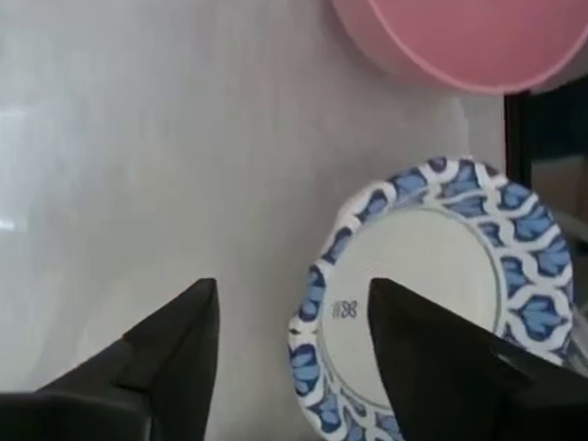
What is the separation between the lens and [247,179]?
0.26 meters

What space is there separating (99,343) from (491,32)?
0.937 feet

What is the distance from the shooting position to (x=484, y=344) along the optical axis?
0.245ft

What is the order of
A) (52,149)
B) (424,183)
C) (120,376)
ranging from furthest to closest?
1. (424,183)
2. (52,149)
3. (120,376)

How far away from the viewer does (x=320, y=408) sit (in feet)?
0.79

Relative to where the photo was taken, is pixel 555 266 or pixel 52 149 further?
pixel 555 266

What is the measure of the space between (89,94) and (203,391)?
18.3cm

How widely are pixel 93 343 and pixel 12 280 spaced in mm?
51

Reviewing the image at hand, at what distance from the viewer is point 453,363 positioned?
0.234ft

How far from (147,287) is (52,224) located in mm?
58

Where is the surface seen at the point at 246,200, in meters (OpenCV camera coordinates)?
(-0.028, -0.011, 0.259)

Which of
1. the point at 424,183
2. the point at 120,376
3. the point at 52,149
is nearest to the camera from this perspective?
the point at 120,376

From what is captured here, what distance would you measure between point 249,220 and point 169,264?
0.167 ft

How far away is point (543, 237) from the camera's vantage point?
28.5 cm

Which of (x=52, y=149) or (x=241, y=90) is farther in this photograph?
(x=241, y=90)

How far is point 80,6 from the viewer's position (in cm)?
21.5

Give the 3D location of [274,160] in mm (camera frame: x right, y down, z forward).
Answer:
(-12, -34, 266)

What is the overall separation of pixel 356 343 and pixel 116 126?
0.19m

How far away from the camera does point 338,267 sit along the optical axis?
0.928 ft

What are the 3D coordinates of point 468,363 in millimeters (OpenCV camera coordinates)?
(25, 20, 68)

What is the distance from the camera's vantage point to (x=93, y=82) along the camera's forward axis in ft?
0.72

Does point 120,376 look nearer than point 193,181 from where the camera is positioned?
Yes

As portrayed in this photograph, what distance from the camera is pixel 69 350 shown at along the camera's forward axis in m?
0.22
